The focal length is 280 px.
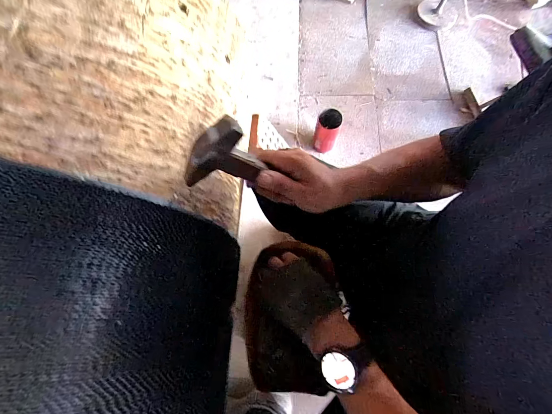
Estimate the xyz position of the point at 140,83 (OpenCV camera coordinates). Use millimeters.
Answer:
(-158, -145, 328)

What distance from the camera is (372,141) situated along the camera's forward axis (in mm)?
1034

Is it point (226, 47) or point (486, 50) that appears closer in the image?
point (226, 47)

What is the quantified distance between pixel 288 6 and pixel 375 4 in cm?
39.0

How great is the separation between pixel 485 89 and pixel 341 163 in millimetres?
674

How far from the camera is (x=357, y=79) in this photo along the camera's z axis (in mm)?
1132

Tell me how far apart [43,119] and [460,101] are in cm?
127.4

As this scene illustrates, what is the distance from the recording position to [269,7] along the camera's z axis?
1.247m

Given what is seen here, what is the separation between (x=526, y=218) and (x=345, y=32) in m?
1.136

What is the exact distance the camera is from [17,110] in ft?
0.828

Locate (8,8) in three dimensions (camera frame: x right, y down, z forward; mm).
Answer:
(-264, -196, 276)

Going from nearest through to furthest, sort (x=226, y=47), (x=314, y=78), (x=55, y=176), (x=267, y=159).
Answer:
(x=55, y=176) < (x=267, y=159) < (x=226, y=47) < (x=314, y=78)

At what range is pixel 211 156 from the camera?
265mm

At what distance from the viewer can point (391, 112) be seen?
1.080 metres

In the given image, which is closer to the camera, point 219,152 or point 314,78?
point 219,152

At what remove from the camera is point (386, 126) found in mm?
1059

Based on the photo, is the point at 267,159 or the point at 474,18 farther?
the point at 474,18

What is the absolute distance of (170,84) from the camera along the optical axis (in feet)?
1.171

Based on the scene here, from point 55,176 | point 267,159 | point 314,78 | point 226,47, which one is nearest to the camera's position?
point 55,176

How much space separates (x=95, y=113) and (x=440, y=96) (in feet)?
3.953

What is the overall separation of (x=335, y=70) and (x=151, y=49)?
0.966 meters

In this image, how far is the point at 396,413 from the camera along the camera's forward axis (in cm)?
30.2

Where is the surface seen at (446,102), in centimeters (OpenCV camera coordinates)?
(65.7, -40.5, 107.9)
